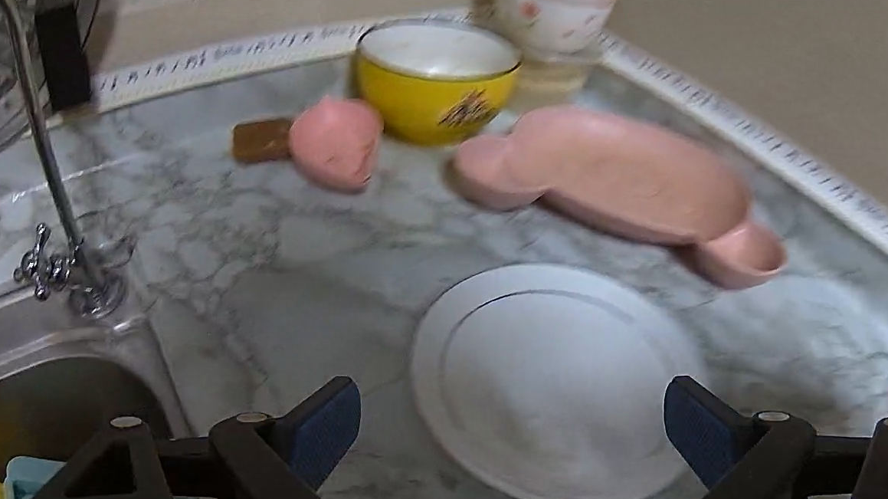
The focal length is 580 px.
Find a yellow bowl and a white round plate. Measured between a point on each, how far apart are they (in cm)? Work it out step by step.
Yellow bowl: at (435, 81), depth ≈ 38.2 cm
White round plate: at (542, 372), depth ≈ 29.3 cm
Offset across the image ≈ 19.1 cm
Depth offset = 38.2 - 29.3 = 8.9 cm
Total distance = √(offset across the image² + depth offset²) = √(19.1² + 8.9²) = 21.1 cm
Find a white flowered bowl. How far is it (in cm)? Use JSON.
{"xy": [546, 8], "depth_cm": 43.5}
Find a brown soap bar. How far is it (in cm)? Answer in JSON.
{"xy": [257, 139], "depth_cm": 39.7}
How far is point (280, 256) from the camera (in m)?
0.326
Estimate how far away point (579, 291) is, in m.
0.336
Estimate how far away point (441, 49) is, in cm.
47.8
